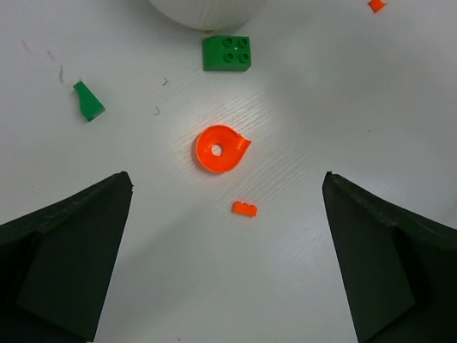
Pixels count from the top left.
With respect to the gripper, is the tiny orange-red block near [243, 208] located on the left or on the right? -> That's right.
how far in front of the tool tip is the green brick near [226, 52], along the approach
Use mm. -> Approx. 205 mm.
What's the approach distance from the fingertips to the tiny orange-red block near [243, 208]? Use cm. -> Close to 8.5 cm.
